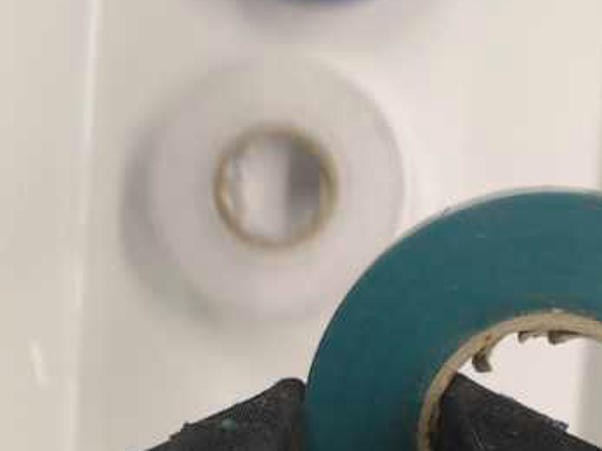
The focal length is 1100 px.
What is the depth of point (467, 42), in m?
0.329
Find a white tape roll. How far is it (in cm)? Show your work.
Position in the image: (276, 186)
Endpoints: (186, 281), (360, 90)
Size in pixels = sqrt((360 - 186)^2 + (281 - 90)^2) = 258 px
True size: about 7.4 cm
Distance from the camera = focal length * true size / size in pixels = 1100 * 7.4 / 258 = 31.6 cm
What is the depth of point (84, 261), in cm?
34.8
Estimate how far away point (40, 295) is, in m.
0.341
